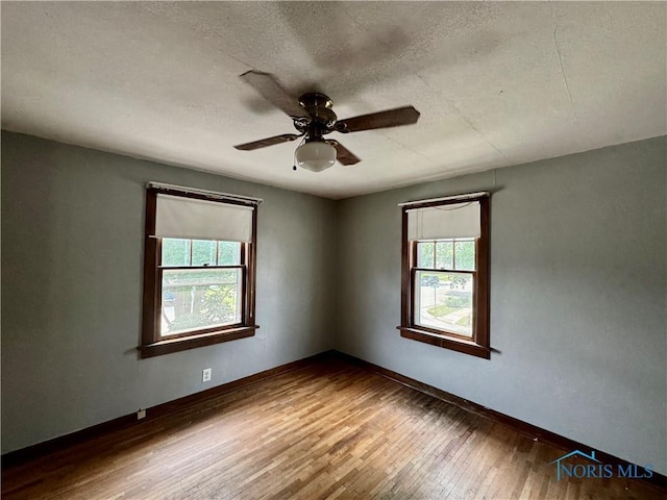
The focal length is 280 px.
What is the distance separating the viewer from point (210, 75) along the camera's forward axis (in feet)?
4.42

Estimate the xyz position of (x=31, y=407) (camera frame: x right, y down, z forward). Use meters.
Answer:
(-2.22, 1.16, 2.06)

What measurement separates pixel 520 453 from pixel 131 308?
3.43m

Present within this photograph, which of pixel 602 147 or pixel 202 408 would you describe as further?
pixel 202 408

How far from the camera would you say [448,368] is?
2955 mm

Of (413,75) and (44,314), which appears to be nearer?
(413,75)

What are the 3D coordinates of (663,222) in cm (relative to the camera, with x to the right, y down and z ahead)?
(225, -19, 191)

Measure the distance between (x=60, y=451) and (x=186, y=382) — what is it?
0.91m

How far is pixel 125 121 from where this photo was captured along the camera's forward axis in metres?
1.83

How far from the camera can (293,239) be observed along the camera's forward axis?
3711 mm

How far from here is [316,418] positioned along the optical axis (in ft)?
8.50

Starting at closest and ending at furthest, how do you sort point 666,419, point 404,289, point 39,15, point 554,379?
point 39,15, point 666,419, point 554,379, point 404,289

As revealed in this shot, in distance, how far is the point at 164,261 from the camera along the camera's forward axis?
2.68 meters

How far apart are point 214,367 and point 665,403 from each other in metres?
3.67

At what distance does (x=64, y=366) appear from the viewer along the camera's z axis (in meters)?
2.19

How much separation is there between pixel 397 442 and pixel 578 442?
140cm

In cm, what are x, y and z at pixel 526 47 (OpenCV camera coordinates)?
(79, -83, 115)

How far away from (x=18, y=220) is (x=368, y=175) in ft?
9.43

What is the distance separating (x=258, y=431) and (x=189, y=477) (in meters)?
0.60

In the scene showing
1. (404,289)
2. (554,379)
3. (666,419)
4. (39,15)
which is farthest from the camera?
(404,289)

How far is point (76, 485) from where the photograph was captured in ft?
5.88

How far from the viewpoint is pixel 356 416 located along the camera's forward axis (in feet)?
8.65

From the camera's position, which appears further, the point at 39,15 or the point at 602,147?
the point at 602,147
